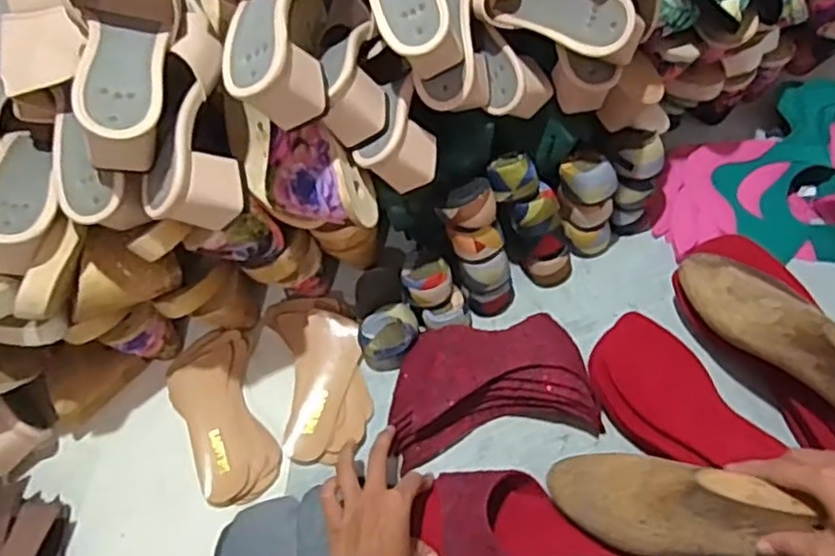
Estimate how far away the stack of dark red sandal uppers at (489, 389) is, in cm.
69.4
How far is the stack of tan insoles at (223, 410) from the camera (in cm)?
70.4
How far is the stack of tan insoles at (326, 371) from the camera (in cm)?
72.5
